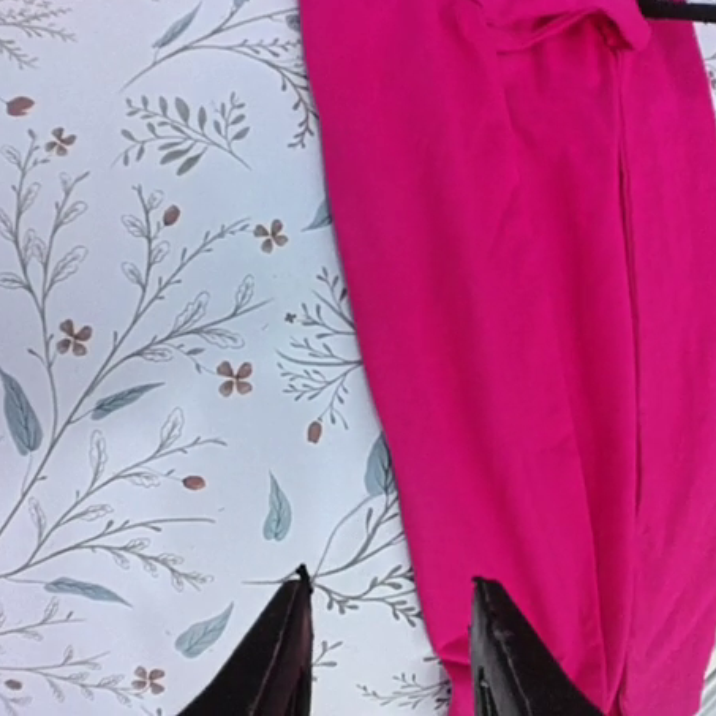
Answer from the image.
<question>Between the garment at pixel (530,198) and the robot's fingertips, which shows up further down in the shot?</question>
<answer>The robot's fingertips.</answer>
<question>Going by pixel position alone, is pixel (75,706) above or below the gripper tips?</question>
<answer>Below.</answer>
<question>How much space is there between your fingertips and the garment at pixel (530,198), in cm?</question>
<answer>18.2 cm.</answer>
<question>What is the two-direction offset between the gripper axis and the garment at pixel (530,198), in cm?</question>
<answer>Right 6.0 cm and up 4.2 cm.</answer>
